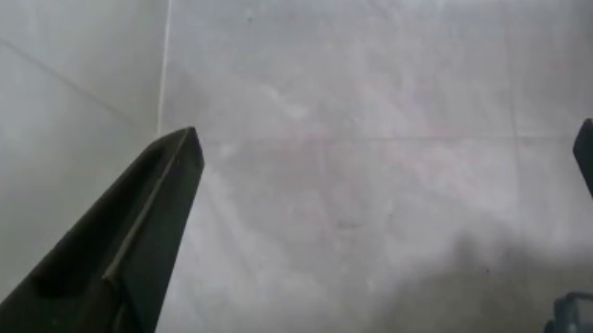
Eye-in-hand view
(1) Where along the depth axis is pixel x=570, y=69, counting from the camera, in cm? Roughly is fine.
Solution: Somewhere near 73 cm.
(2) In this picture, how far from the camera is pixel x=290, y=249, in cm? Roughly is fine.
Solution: It's roughly 74 cm from the lens.
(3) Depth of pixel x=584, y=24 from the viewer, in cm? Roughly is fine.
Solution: Around 74 cm.
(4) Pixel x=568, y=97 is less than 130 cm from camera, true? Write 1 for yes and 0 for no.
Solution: 1
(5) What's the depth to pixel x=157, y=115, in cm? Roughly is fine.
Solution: It's roughly 81 cm from the lens.
